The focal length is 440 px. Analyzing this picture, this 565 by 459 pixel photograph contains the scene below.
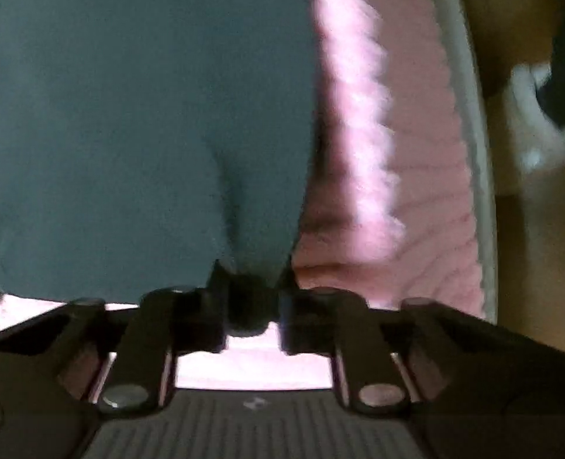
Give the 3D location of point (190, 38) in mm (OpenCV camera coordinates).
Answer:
(-45, -93, 197)

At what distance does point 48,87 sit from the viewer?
272 millimetres

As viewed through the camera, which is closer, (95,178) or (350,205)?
(350,205)

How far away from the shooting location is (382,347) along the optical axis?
0.274ft

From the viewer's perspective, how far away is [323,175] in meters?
0.18

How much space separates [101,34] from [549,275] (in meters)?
0.66

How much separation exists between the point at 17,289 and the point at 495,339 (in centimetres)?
34.7

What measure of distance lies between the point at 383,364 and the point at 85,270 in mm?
227

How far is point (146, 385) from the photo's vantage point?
0.226 ft

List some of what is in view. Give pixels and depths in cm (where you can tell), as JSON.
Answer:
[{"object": "dark teal garment", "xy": [145, 73], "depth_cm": 21.5}, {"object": "pink ribbed blanket", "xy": [379, 155]}]

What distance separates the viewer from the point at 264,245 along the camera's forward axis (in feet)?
0.53

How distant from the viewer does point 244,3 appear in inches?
7.18

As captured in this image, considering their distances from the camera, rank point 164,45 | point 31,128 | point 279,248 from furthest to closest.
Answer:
point 31,128 > point 164,45 > point 279,248

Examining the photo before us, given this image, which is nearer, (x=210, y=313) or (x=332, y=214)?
(x=210, y=313)

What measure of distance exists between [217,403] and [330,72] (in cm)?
14.5

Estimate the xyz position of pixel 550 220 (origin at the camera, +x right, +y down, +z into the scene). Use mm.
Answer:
(407, -1, 578)

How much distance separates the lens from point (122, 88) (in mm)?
226

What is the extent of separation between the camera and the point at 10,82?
311 millimetres
